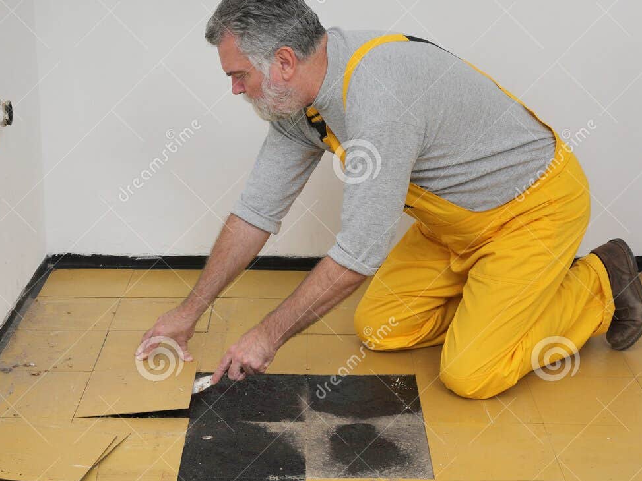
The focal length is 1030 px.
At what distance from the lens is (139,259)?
10.7ft

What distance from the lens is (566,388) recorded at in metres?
2.54

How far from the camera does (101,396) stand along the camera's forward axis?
7.92ft

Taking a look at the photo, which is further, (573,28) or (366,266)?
(573,28)

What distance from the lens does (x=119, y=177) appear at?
10.3 feet

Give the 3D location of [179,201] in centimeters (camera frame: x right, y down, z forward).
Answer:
(-44, -12, 319)

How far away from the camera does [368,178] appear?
6.62 feet

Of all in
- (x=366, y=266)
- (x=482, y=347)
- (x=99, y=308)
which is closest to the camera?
(x=366, y=266)

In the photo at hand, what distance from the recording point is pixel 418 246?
9.12 ft

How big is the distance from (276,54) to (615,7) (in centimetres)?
138

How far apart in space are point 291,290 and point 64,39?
3.29 ft

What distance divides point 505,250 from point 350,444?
0.61m

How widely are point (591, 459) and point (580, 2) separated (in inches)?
54.8

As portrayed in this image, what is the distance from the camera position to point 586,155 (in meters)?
3.14

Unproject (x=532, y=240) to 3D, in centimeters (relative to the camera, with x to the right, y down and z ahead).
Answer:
(50, 0, 249)

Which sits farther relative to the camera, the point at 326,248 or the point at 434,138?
the point at 326,248

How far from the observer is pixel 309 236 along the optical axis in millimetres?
3229

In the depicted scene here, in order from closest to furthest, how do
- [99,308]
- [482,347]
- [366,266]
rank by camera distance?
[366,266] → [482,347] → [99,308]

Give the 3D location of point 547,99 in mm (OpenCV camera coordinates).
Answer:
(665, -413, 3089)

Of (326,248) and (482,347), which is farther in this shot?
(326,248)

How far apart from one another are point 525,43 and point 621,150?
17.5 inches

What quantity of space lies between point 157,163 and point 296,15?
1209mm

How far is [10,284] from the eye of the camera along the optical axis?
9.24 ft
